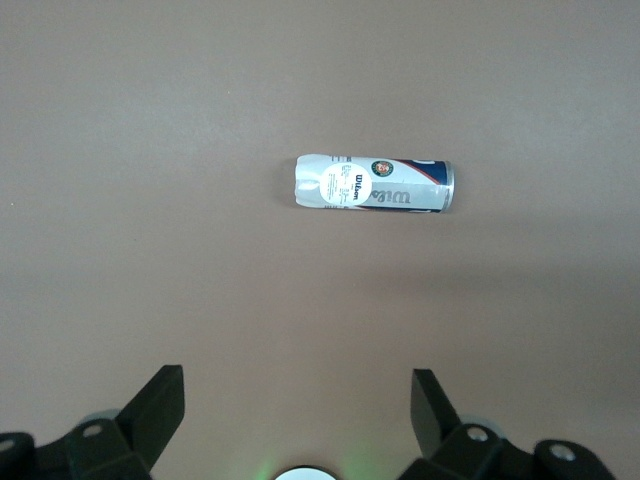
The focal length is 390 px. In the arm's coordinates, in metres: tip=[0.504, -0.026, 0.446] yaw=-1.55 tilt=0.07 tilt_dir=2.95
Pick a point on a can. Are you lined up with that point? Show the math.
Can: pixel (330, 180)
Going straight down, the gripper lands at: (321, 238)
Error right in the picture: about 0.017 m
Error up in the picture: about 0.091 m
Picture right, in the arm's axes = (cos(yaw), sin(yaw)) = (cos(-1.55), sin(-1.55)) = (0.021, -1.000)
Picture up, in the arm's axes = (-sin(yaw), cos(yaw)) = (1.000, 0.021)
Move = error right * picture right + error up * picture up = 0.017 * (0.021, -1.000) + 0.091 * (1.000, 0.021) = (0.091, -0.015) m
Target = tip + move = (0.504, -0.026) + (0.091, -0.015) = (0.595, -0.041) m
Length of the move = sqrt(0.091^2 + (-0.015)^2) = 0.092 m
Lined up (within 0.02 m)? 0.092 >= 0.02, so no
